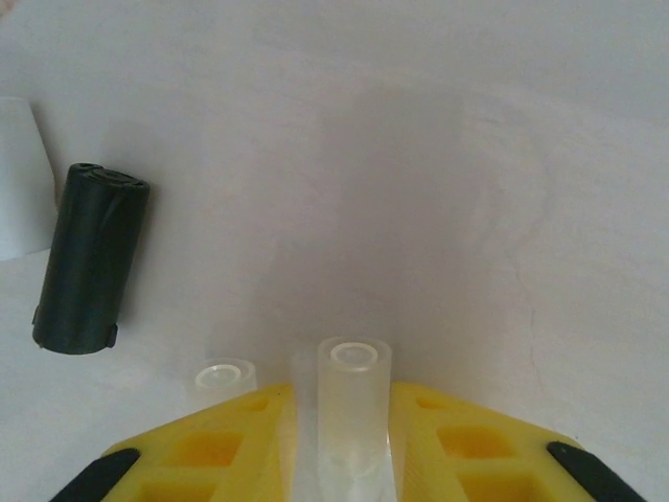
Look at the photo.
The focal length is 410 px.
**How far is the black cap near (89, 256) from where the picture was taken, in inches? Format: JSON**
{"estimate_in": 3.2}

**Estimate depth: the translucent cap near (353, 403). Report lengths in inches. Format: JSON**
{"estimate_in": 3.5}

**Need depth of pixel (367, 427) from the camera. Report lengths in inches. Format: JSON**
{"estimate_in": 3.6}

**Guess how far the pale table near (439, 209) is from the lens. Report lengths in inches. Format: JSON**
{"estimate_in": 3.3}

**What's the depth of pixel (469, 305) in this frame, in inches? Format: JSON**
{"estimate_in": 3.4}

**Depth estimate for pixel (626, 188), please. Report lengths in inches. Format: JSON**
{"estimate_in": 3.1}

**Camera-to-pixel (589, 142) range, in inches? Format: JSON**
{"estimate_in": 3.0}

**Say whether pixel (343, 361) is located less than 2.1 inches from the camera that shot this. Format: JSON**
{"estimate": false}

